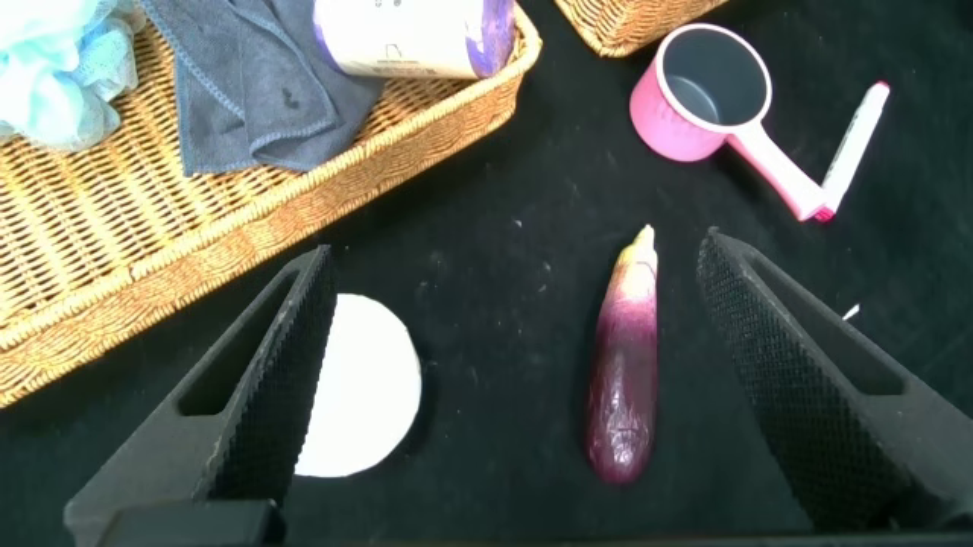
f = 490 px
[INFO] gripper opening for the purple eggplant at (627,365): 3.6 cm
[INFO] the purple eggplant at (627,365) distance from viewpoint: 28.8 cm
[INFO] distance from the purple eggplant at (627,365) to the white round lid at (365,386): 15.2 cm
[INFO] the white round lid at (365,386) depth (from camera): 27.9 cm
